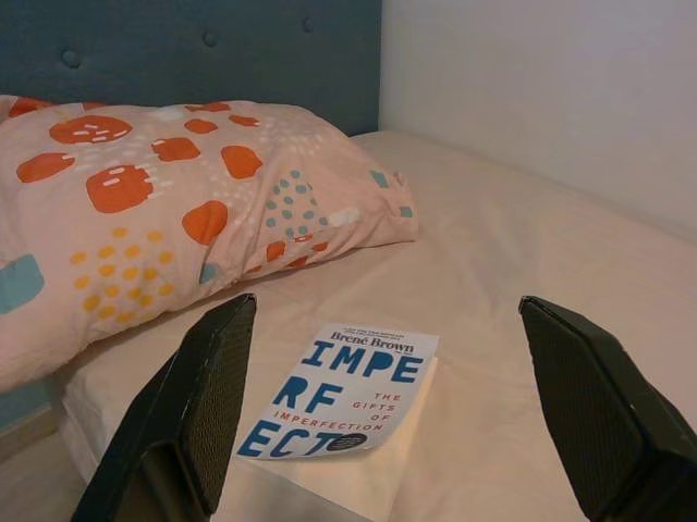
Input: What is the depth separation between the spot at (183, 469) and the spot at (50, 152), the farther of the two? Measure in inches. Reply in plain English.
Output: Taking the spot at (183, 469) as the reference, the spot at (50, 152) is farther away by 17.1 inches.
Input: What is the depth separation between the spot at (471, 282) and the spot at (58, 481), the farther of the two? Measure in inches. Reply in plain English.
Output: Taking the spot at (471, 282) as the reference, the spot at (58, 481) is farther away by 7.7 inches.
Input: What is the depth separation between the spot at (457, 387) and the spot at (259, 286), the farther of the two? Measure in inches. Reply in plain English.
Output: Taking the spot at (457, 387) as the reference, the spot at (259, 286) is farther away by 4.8 inches.
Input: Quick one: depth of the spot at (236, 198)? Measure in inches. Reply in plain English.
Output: The scene depth at the spot at (236, 198) is 21.2 inches.
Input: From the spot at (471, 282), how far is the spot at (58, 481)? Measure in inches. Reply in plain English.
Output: The Euclidean distance from the spot at (471, 282) to the spot at (58, 481) measures 32.5 inches.
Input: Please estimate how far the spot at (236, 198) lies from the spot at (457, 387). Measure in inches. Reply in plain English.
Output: The real-world distance between the spot at (236, 198) and the spot at (457, 387) is approximately 13.2 inches.
